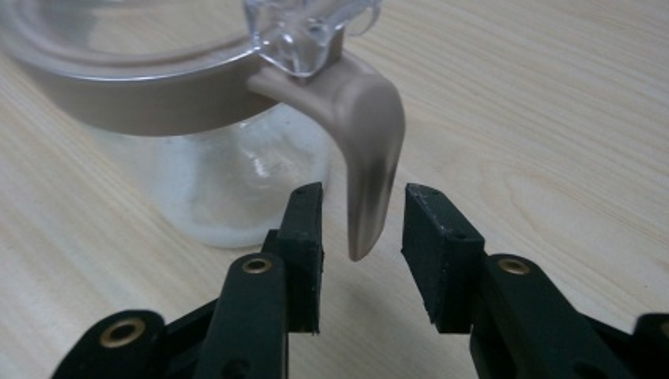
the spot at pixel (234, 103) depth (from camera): 0.079 m
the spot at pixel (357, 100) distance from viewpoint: 0.067 m
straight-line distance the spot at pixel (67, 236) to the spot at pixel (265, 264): 0.124 m
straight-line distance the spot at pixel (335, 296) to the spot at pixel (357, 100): 0.090 m
